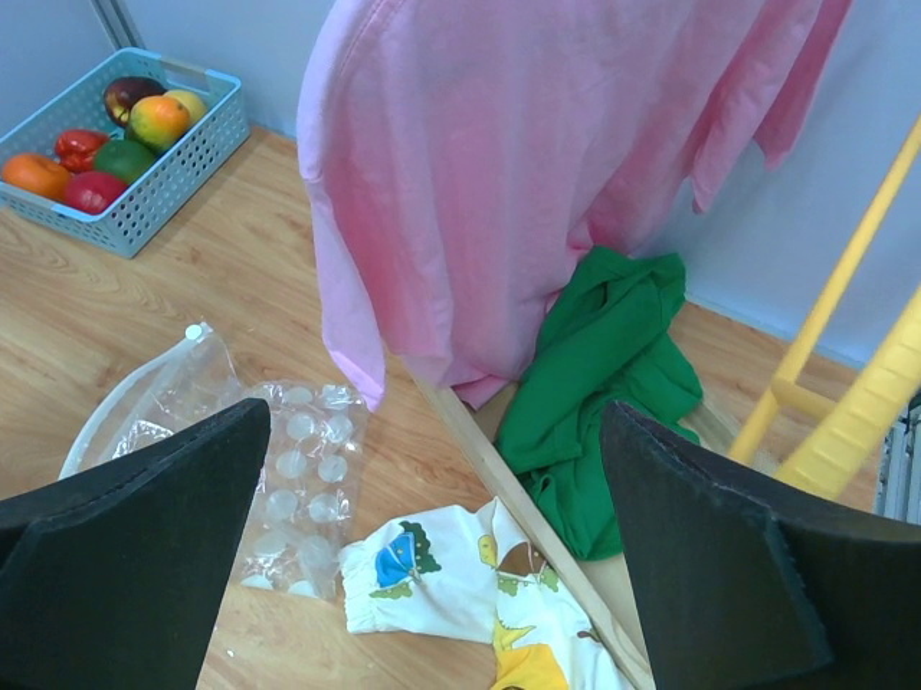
the red pepper at pixel <78, 144> width estimate: 5 centimeters
the red pepper at pixel <78, 144> distance from viewpoint: 74 centimeters
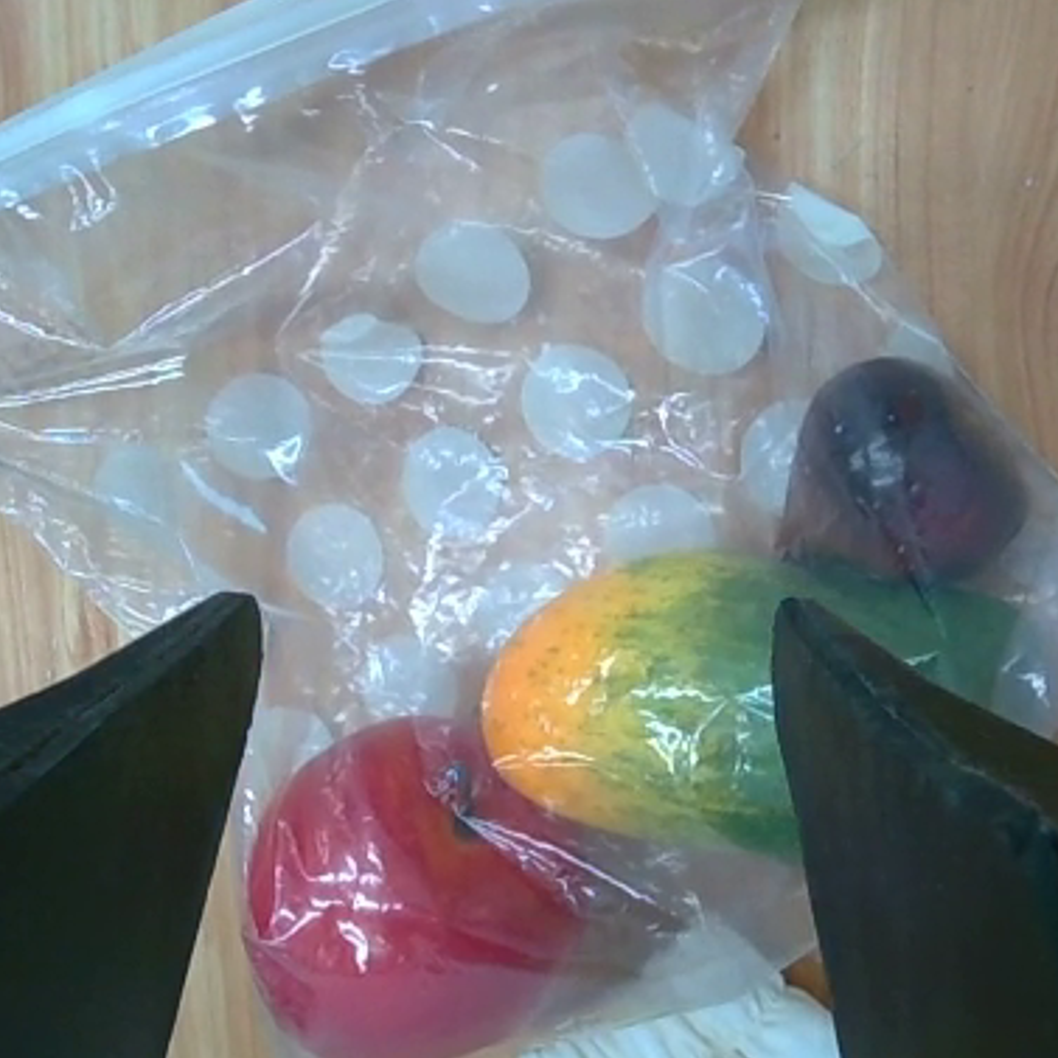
the dark purple fruit width estimate: 5 centimeters
the red apple at pixel <427, 905> distance from viewpoint: 23 centimeters
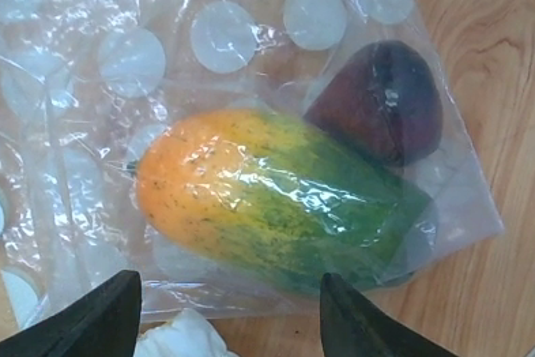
the dark purple fruit distance from viewpoint: 20 centimeters
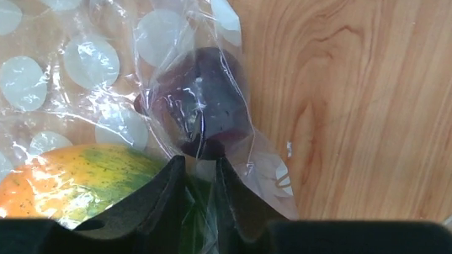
the dark purple fruit distance from viewpoint: 14 centimeters
